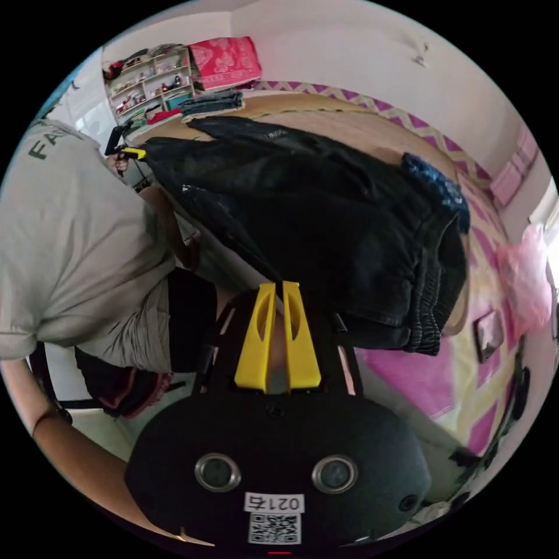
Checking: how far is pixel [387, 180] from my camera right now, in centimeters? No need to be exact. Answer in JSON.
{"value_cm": 31}
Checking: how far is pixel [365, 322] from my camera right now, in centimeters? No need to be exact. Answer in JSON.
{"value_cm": 19}
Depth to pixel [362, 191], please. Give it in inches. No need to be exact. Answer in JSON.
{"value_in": 11}
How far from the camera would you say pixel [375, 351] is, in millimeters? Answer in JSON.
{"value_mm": 215}
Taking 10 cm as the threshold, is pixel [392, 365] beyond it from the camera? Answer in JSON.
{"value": true}
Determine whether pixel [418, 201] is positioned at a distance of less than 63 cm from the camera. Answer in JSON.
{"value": true}
